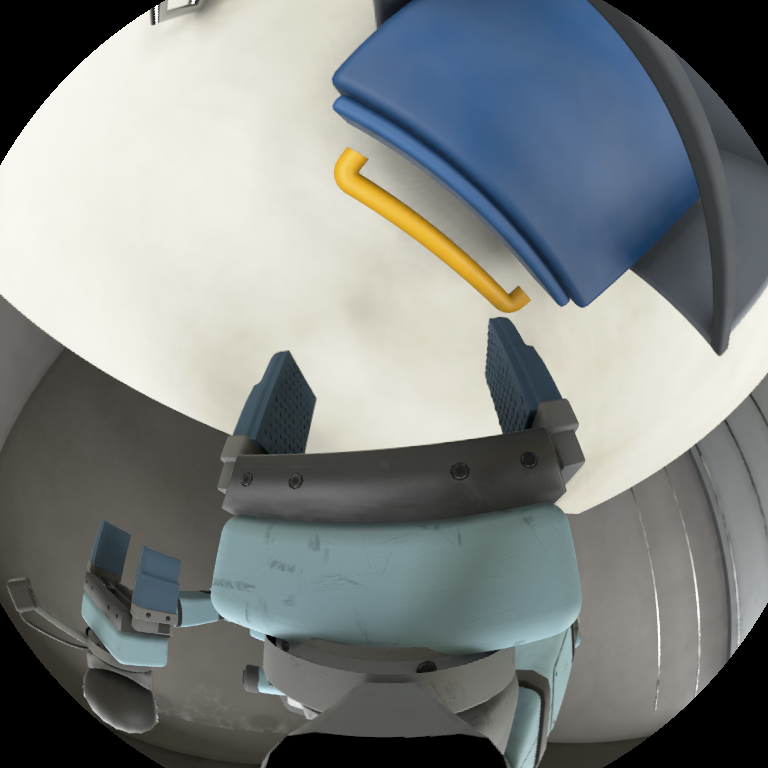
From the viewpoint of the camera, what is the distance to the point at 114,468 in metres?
0.930

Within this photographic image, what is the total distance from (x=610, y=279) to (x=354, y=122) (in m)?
0.131

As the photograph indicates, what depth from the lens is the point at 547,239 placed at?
0.082 m

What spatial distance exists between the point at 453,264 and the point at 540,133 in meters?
0.069

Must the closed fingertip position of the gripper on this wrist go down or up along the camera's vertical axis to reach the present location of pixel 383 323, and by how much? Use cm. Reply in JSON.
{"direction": "up", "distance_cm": 3.4}

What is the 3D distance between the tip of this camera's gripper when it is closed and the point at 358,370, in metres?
0.100

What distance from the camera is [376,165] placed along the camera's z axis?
0.112m

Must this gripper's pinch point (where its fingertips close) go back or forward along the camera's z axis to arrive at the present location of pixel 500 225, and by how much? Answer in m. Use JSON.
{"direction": "back", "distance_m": 0.045}

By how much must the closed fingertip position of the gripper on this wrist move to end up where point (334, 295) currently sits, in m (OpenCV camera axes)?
(-0.038, -0.051, 0.044)

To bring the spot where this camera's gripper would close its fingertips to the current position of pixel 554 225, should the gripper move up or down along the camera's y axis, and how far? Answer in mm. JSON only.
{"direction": "up", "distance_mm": 52}

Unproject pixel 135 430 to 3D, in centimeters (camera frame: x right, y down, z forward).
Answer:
(-156.2, 29.2, 113.9)

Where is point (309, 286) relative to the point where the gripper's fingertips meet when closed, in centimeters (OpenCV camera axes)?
(-5.5, -5.6, 3.9)

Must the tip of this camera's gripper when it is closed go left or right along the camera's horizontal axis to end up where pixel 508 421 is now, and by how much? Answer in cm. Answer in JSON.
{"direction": "right", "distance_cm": 4.6}

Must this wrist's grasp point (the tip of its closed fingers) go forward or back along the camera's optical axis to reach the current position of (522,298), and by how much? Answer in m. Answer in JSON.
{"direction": "back", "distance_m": 0.017}

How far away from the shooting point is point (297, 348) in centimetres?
21.0

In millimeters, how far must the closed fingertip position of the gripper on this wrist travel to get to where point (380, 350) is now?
82

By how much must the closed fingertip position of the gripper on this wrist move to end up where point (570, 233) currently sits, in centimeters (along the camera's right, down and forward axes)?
(7.3, -5.1, -5.3)

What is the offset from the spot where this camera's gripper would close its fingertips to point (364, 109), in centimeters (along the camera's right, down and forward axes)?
(-1.0, -8.3, -7.5)

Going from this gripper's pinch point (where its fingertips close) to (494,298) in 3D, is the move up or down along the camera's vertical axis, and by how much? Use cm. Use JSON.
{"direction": "up", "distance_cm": 3.0}

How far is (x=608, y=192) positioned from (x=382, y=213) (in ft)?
0.320
